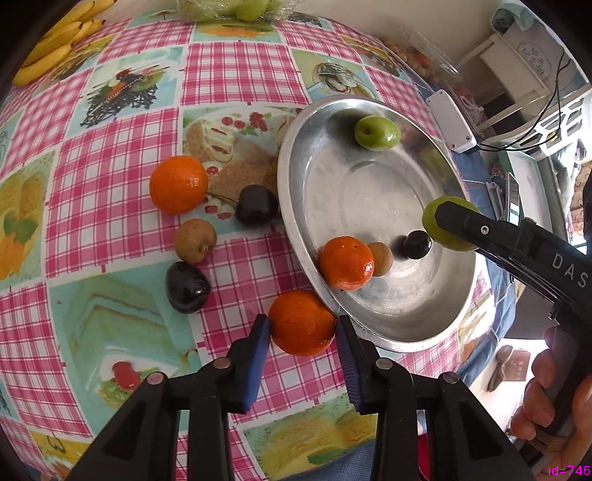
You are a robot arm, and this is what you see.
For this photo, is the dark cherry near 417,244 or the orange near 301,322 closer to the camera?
the orange
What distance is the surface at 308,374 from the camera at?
14.8 cm
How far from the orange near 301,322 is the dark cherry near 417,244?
13.1 cm
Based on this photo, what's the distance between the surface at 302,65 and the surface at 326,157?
14.5 cm
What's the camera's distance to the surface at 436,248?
22.1 cm
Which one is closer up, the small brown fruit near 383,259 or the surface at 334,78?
the small brown fruit near 383,259
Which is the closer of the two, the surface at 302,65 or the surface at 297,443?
the surface at 297,443
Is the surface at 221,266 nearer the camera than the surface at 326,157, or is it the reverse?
the surface at 221,266
